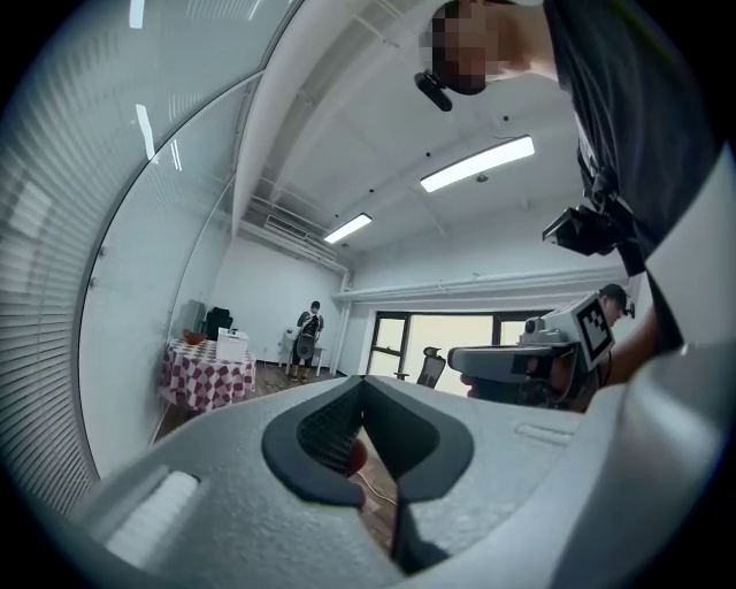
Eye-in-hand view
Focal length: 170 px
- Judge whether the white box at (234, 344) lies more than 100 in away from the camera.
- No.
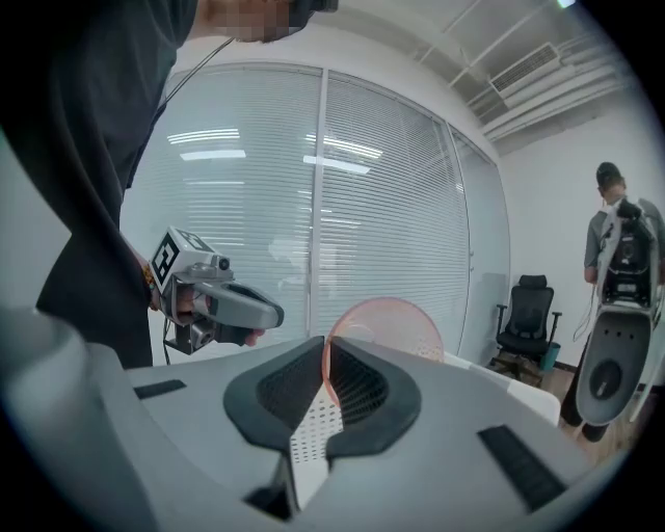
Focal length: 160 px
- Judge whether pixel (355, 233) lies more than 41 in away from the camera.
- No.
